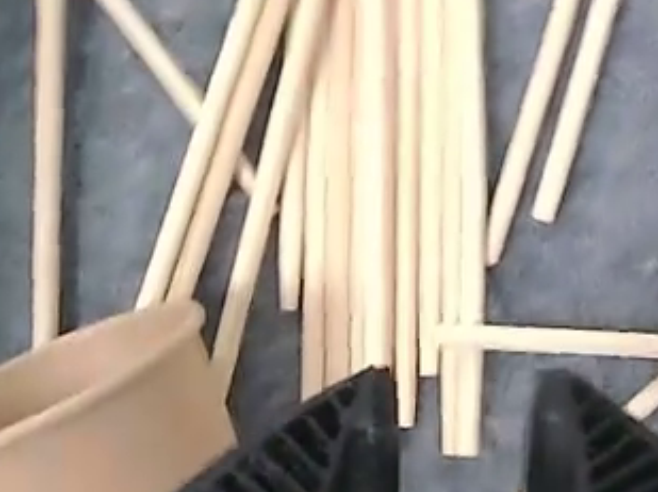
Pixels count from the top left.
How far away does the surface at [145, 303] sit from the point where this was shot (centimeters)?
Approx. 24.0 cm.
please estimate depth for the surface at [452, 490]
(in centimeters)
Approx. 23.4 cm.
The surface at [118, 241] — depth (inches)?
Approx. 9.7 in.
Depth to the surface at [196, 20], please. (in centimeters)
Approx. 24.5 cm.
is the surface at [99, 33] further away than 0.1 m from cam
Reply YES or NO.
YES.
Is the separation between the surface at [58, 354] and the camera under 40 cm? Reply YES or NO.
YES.
